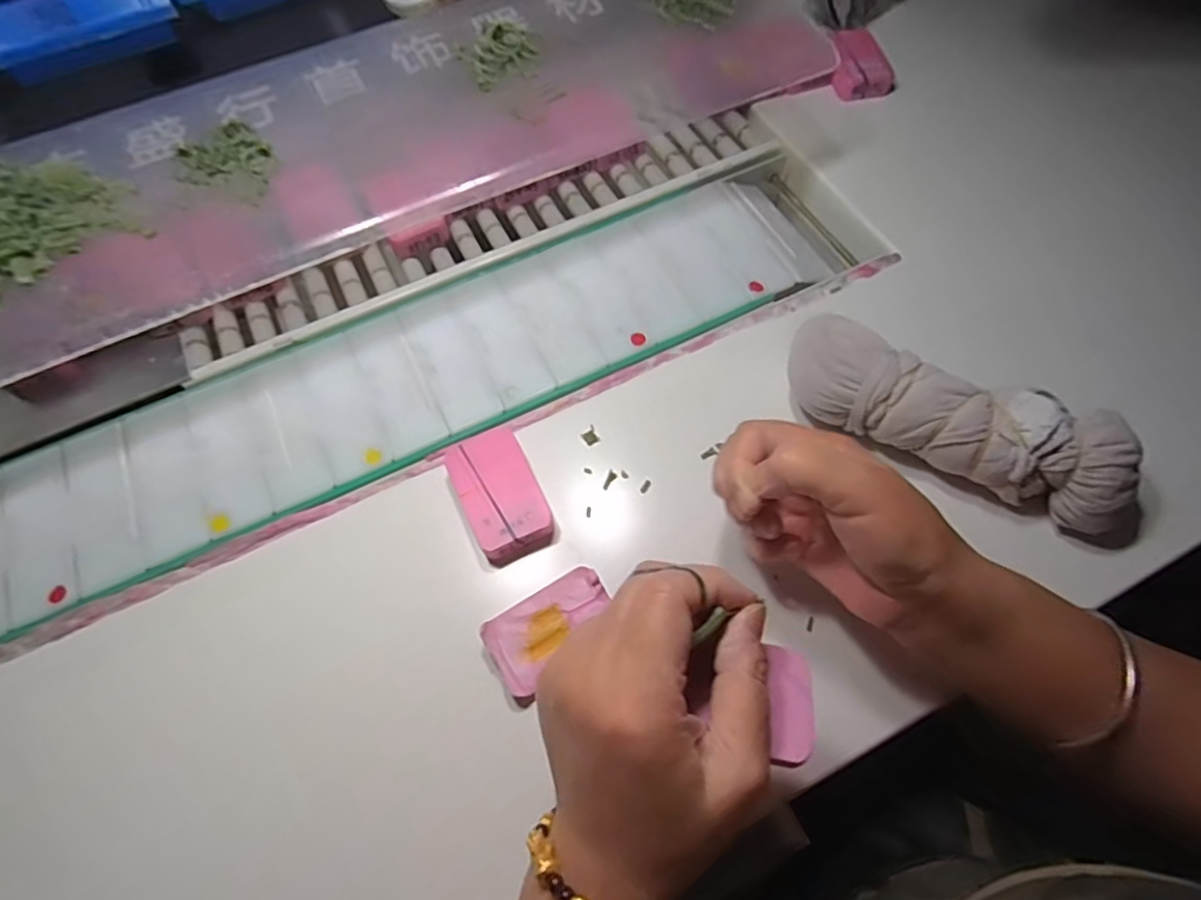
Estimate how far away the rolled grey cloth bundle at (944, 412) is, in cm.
35.4
